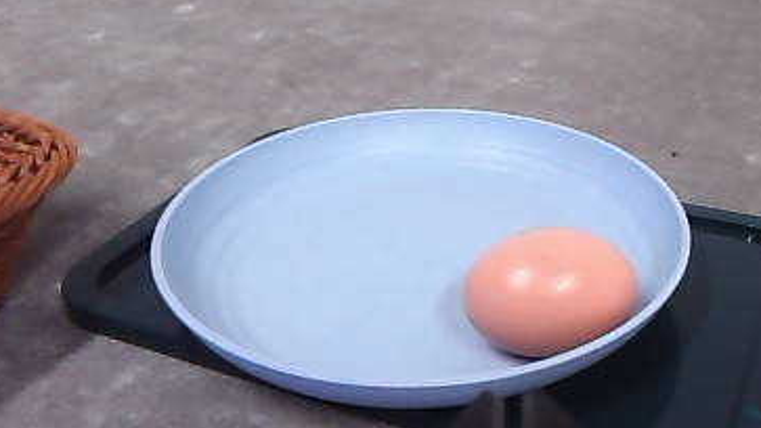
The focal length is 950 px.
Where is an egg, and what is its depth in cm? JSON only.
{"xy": [548, 288], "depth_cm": 30.8}
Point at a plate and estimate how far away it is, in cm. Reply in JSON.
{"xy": [315, 254], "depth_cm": 37.7}
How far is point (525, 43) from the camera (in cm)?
60.7
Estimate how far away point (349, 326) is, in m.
0.340
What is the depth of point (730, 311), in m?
0.356
